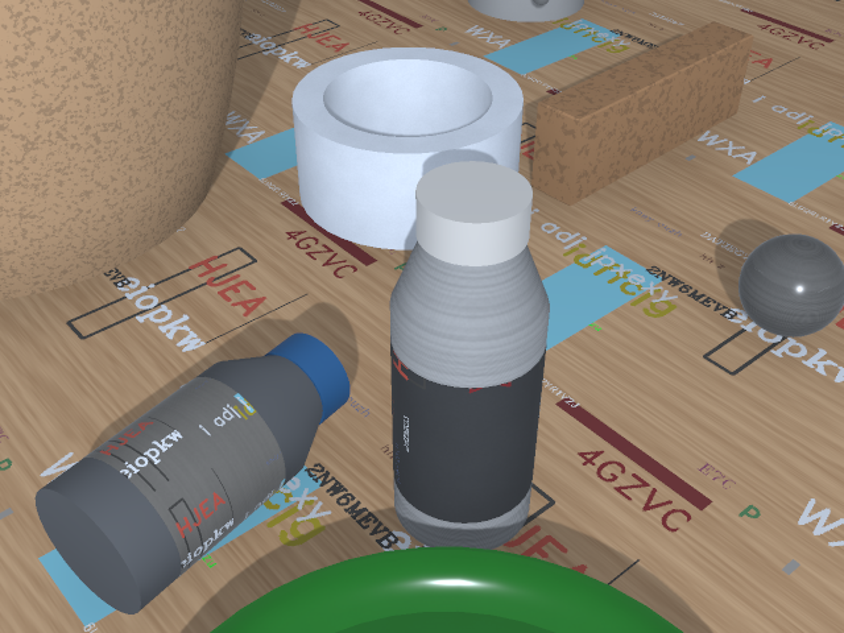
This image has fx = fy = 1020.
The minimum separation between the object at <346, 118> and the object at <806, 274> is 0.11 m.
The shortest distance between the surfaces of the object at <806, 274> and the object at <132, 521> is 0.16 m.
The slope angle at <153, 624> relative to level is 0°.
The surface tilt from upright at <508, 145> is 0°.
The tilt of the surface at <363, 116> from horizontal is 90°.
